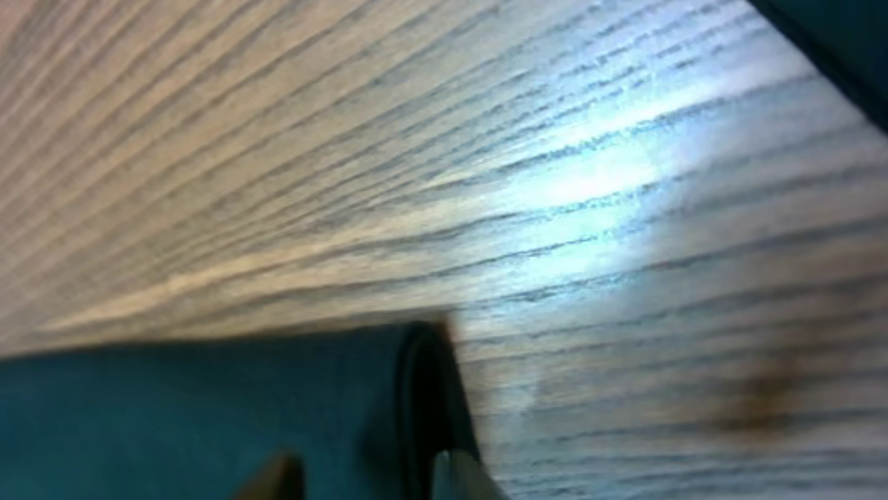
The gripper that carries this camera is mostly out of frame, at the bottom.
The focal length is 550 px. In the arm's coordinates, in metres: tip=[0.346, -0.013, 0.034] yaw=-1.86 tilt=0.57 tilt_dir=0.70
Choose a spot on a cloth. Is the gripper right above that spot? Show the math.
Cloth: pixel (43, 467)
Where the gripper would land: (446, 405)
Offset right in the picture: about -0.167 m
Offset up in the picture: about -0.057 m
Picture right, in the arm's axes = (cos(yaw), sin(yaw)) = (cos(-1.86), sin(-1.86)) = (-0.285, -0.958)
Picture up, in the arm's axes = (-sin(yaw), cos(yaw)) = (0.958, -0.285)
Move = offset right * picture right + offset up * picture up = -0.167 * (-0.285, -0.958) + (-0.057) * (0.958, -0.285) = (-0.007, 0.176) m
New position = tip + move = (0.346, -0.013) + (-0.007, 0.176) = (0.339, 0.163) m
Distance to move = sqrt((-0.007)^2 + 0.176^2) = 0.176 m
Lined up (within 0.02 m)? 0.176 >= 0.02, so no
